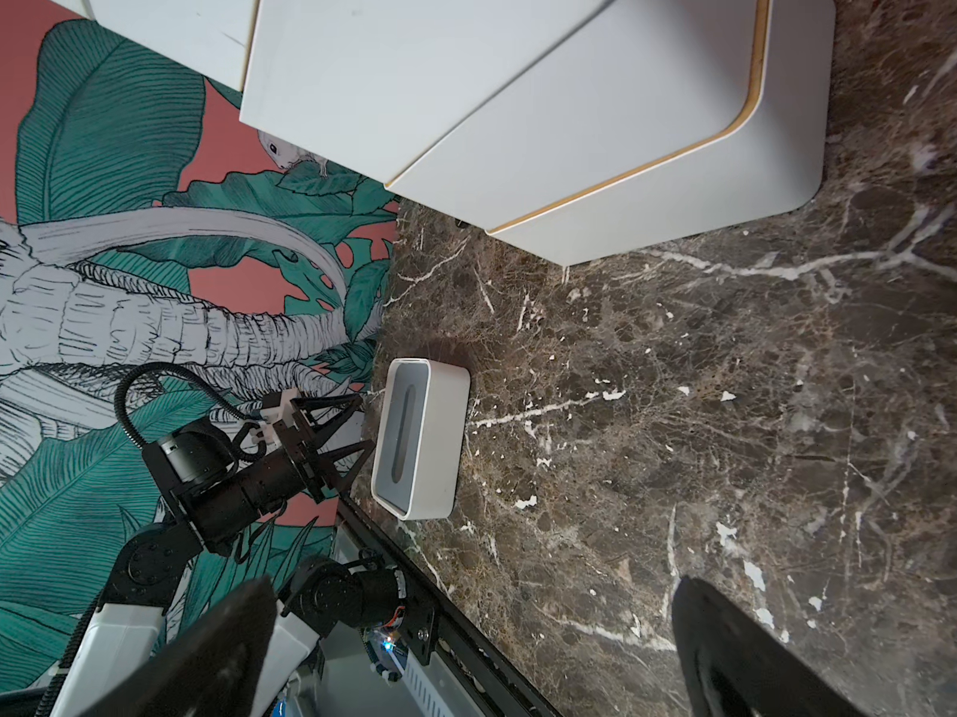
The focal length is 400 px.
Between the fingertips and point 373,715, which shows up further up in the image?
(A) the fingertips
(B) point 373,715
(A)
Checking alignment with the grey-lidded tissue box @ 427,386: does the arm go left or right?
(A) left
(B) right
(A)
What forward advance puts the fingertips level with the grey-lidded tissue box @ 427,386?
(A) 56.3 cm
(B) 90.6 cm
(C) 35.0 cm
(C)
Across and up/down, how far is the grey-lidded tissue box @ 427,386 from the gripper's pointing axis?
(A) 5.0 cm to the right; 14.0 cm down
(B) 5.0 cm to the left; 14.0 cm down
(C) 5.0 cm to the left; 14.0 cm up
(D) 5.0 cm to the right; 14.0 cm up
(B)
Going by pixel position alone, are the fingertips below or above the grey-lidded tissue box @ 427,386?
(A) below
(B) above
(A)
